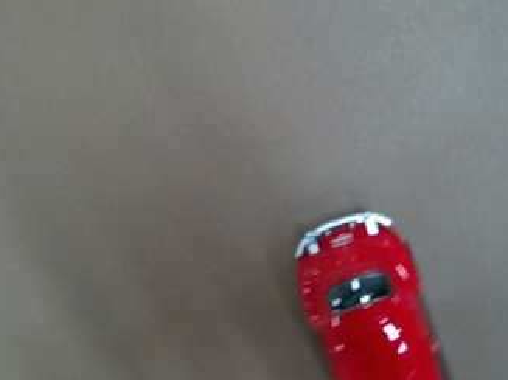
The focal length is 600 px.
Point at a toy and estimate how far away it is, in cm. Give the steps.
Position in the image: (359, 279)
Opposite edges: (331, 370), (432, 334)
Span in pixels = sqrt((432 - 331)^2 + (370 - 334)^2) = 107 px
Actual span: about 4.1 cm
Distance from the camera = focal length * actual span / span in pixels = 600 * 4.1 / 107 = 23.0 cm
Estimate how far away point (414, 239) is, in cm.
24.1
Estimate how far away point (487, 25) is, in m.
0.228
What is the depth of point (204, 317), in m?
0.251
